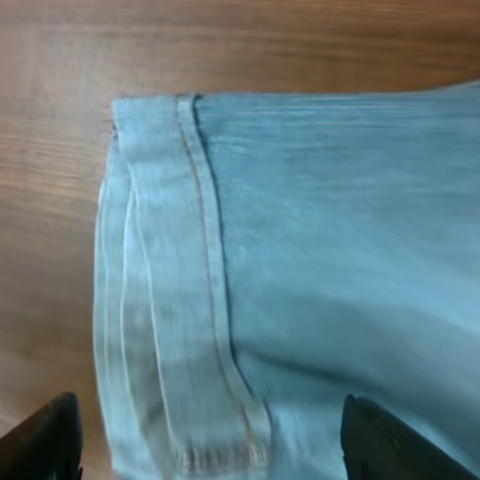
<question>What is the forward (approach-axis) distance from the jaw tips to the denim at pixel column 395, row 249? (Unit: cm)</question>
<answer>~12.2 centimetres</answer>
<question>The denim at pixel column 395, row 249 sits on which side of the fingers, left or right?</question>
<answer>Right</answer>
